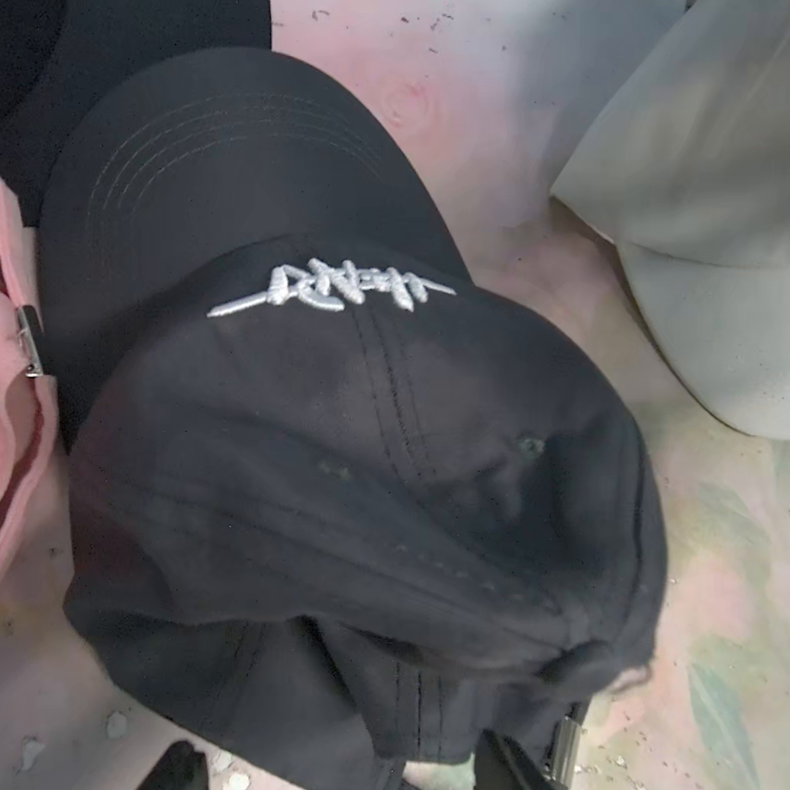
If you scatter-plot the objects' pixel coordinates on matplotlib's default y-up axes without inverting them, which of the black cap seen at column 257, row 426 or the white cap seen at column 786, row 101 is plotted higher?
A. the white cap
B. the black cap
B.
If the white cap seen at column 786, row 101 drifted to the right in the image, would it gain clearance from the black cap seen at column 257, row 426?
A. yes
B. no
A.
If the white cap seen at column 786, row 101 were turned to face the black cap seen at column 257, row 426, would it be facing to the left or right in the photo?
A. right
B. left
B.
